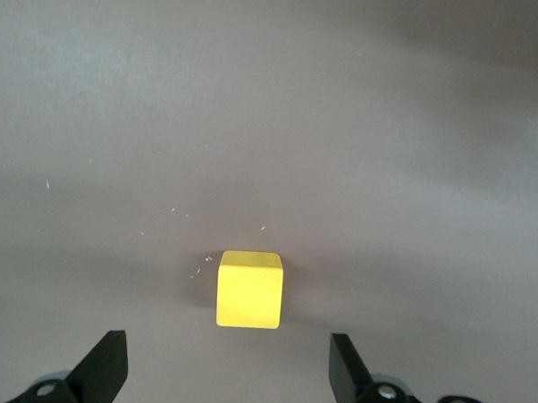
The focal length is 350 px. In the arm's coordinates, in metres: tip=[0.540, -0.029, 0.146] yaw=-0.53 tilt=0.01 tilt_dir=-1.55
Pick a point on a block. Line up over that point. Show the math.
Block: pixel (250, 288)
Where the gripper would land: (238, 280)
Offset right in the image ≈ 0.009 m
Offset up in the image ≈ -0.007 m
Image right, in the arm's axes = (cos(yaw), sin(yaw)) = (cos(-0.53), sin(-0.53)) = (0.863, -0.506)
Image up, in the arm's axes = (-sin(yaw), cos(yaw)) = (0.506, 0.863)
Move = offset right × image right + offset up × image up = 0.009 × (0.863, -0.506) + (-0.007) × (0.506, 0.863) = (0.004, -0.011) m
Target = tip + move = (0.540, -0.029) + (0.004, -0.011) = (0.544, -0.040) m
Length of the move = √(0.004² + (-0.011)²) = 0.012 m
Lined up to begin with (within 0.02 m)? 0.012 < 0.02, so yes
